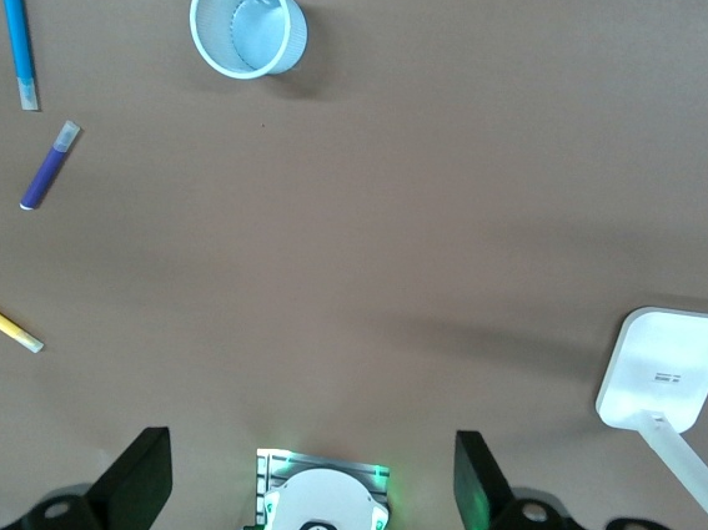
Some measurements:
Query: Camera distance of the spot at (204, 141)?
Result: About 55.7 cm
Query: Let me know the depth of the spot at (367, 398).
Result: About 66.2 cm
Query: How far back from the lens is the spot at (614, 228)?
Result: About 54.8 cm
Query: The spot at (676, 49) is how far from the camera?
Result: About 47.9 cm
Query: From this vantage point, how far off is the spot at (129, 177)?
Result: About 58.1 cm
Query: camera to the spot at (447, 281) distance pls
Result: About 59.0 cm
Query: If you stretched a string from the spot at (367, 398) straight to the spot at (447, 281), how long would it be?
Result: About 20.2 cm
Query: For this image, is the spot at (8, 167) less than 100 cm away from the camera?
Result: Yep
